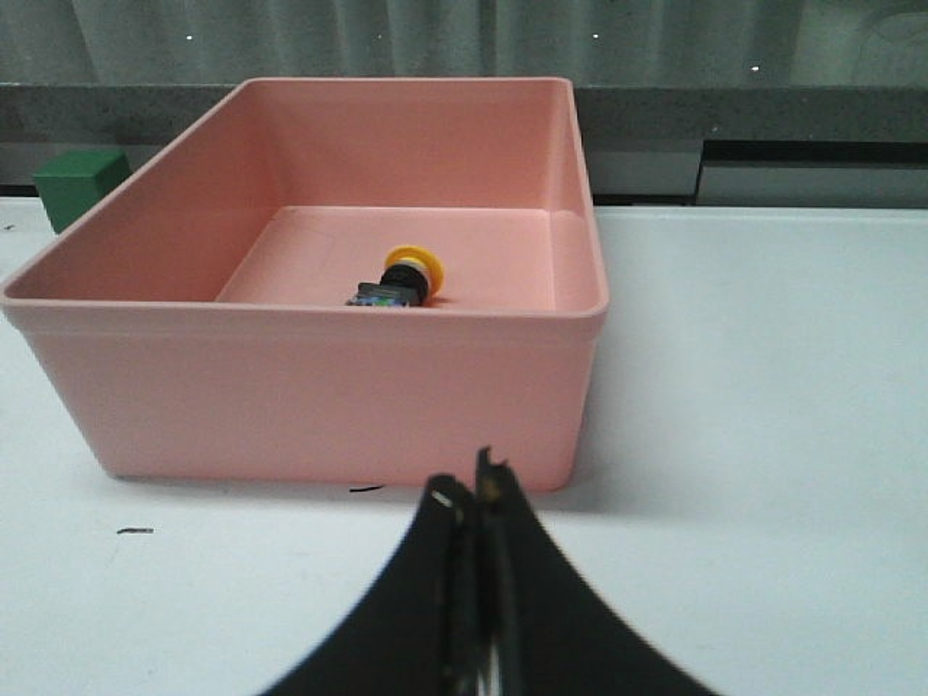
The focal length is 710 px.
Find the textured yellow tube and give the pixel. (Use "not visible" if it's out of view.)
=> not visible
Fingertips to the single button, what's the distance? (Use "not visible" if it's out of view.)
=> 311 millimeters
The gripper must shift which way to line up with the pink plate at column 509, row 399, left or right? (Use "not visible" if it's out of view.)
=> not visible
